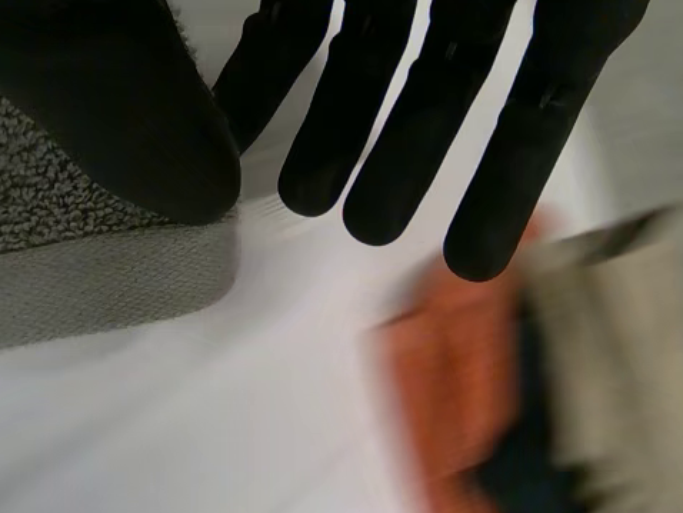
What's the camera depth reading for the surface at column 662, row 87?
21.6 in, roughly.

What's the camera's distance to the surface at column 680, row 26?
Looks like 20.6 in.

How distant is the surface at column 680, row 26 from the surface at column 307, row 439?
It comes to 20.1 in.

What is the depth value of the surface at column 629, row 139?
The depth is 22.7 in.

